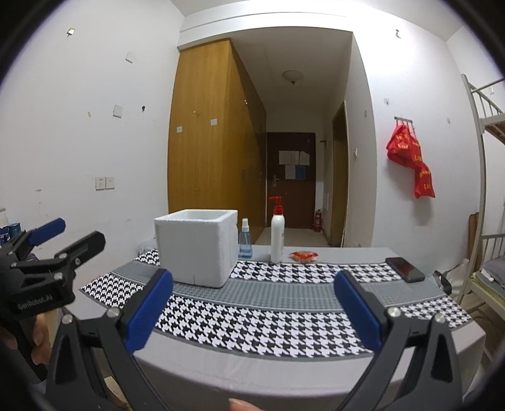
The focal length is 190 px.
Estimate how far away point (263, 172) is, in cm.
376.9
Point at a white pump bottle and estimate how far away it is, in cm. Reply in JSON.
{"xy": [277, 232], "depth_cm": 55.3}
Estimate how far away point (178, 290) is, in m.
0.41
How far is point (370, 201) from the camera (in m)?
1.41
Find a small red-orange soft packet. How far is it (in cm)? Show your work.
Location: (304, 255)
Opposite edges: (289, 257), (317, 257)
Apparent size = 317 - 289 = 28 px
Physical size ≈ 8.9 cm
Distance = focal length * physical size / apparent size = 190 * 8.9 / 28 = 60.4 cm
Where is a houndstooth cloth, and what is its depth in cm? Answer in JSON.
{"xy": [268, 322], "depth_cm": 30.7}
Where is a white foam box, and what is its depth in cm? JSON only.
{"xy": [197, 248], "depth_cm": 41.1}
